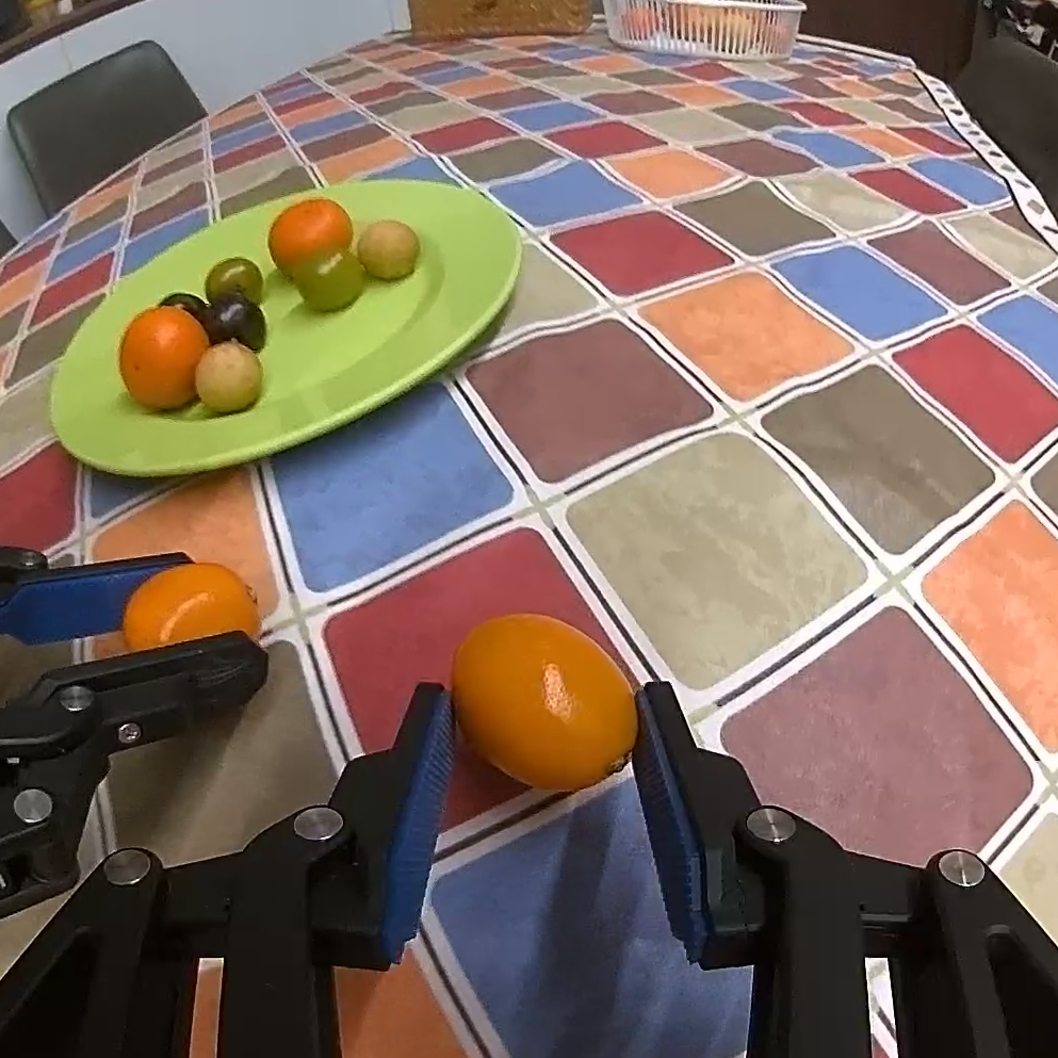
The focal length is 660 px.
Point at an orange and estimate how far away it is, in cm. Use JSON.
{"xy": [541, 695], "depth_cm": 10.9}
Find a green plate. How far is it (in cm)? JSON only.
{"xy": [334, 368], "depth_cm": 23.4}
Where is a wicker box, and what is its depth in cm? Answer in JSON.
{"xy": [493, 2], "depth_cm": 69.5}
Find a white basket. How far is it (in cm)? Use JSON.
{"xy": [660, 17], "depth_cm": 57.5}
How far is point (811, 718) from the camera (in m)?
0.146
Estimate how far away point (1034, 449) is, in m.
0.196
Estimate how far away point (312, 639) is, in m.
0.168
